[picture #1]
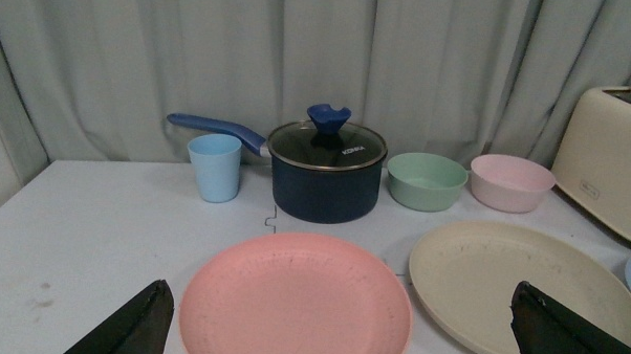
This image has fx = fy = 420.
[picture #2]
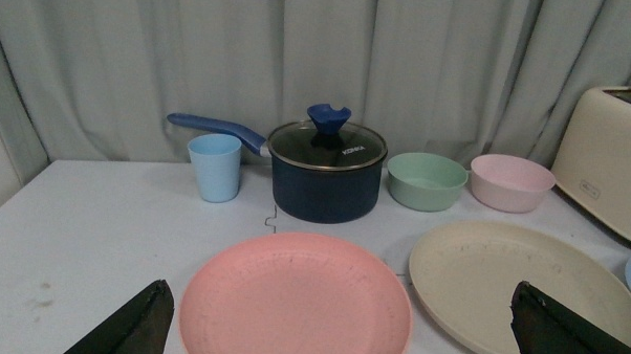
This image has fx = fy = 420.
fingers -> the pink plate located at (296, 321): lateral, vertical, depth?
0.007 m left / 0.254 m down / 0.227 m forward
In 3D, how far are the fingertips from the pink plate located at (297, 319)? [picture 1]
0.342 m
